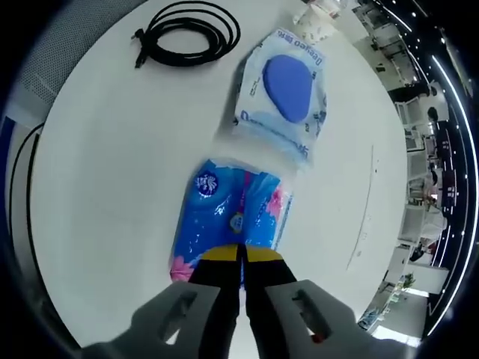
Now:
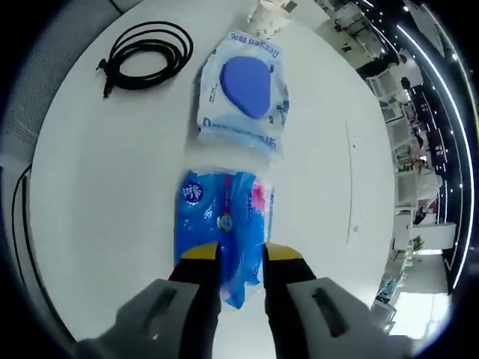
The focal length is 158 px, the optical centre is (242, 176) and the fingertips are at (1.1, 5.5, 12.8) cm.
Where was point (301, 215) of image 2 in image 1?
[312, 229]
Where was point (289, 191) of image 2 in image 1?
[307, 203]
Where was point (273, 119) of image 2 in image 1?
[309, 127]
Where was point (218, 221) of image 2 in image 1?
[229, 219]
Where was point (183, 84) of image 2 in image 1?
[224, 70]
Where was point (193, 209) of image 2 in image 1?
[204, 201]
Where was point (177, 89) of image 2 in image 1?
[217, 75]
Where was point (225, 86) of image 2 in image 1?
[267, 82]
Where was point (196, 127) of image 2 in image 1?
[232, 118]
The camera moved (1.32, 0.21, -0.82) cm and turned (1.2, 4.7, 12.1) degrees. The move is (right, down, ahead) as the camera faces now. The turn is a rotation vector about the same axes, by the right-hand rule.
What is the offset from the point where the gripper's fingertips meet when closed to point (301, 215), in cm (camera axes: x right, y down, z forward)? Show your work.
Match in image 1: (312, 229)
Lens distortion: too large to triangulate
Depth ≈ 21.0 cm
Right of the camera ≈ 8.6 cm
Down from the camera ≈ 5.7 cm
Offset = (right, down, depth) - fingertips = (8.6, 5.7, 21.0) - (1.1, 5.5, 12.8) = (7.5, 0.2, 8.2) cm
Between the fingers? no
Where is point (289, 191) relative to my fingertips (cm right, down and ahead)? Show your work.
Match in image 1: (307, 203)
Lens distortion: small
With the camera's turn undone = (307, 203) rotated by (-1.2, -4.7, -12.1) degrees = (297, 193)
Shift in x = 297 - 289 = 8 px, too small to triangulate
Depth ≈ 20.5 cm
Right of the camera ≈ 6.3 cm
Down from the camera ≈ 2.1 cm
Offset = (right, down, depth) - fingertips = (6.3, 2.1, 20.5) - (1.1, 5.5, 12.8) = (5.2, -3.4, 7.7) cm
Between the fingers? no
